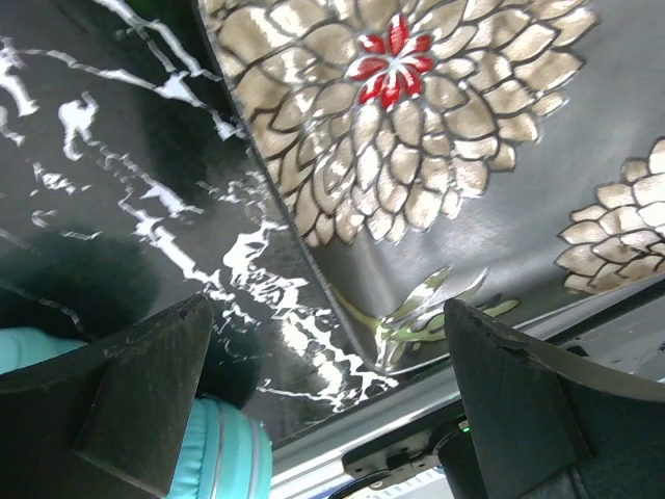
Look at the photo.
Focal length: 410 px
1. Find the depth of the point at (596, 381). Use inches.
2.9 in.
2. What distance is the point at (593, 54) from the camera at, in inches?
5.9 in.
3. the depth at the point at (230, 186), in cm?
15.9 cm.
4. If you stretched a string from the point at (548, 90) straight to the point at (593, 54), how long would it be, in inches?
0.8 in.
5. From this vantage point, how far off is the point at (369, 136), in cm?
14.7 cm.
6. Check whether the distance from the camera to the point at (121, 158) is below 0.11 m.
No.
